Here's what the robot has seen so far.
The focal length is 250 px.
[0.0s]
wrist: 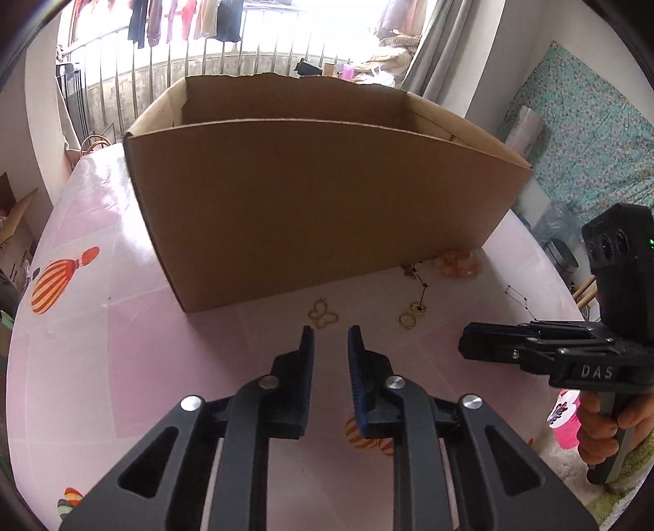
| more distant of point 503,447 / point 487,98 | Point 487,98 |
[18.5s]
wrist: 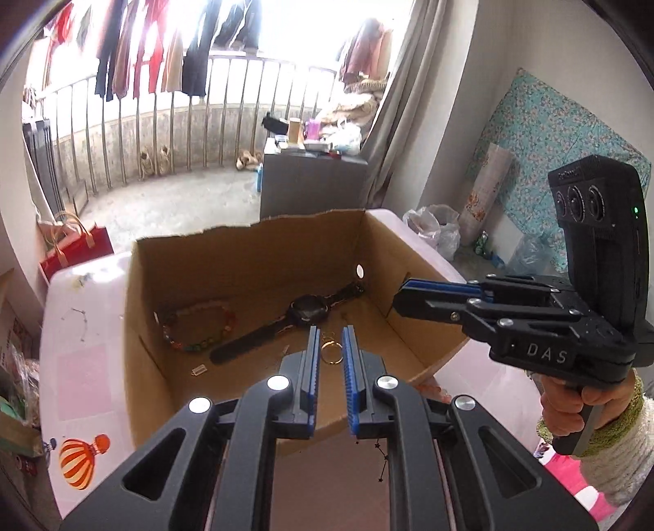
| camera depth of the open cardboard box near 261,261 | 0.295 m |
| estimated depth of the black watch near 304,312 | 0.302 m |
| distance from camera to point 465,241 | 1.600 m |
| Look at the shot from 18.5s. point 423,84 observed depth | 1.094 m |
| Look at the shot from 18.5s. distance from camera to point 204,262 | 0.253 m |
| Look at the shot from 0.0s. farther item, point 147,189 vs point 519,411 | Point 519,411 |
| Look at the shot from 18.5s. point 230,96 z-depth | 1.514 m |
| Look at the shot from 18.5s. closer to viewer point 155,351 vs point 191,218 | Point 155,351 |
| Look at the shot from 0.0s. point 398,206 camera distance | 0.147 m |
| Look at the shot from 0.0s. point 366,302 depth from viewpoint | 0.187 m |
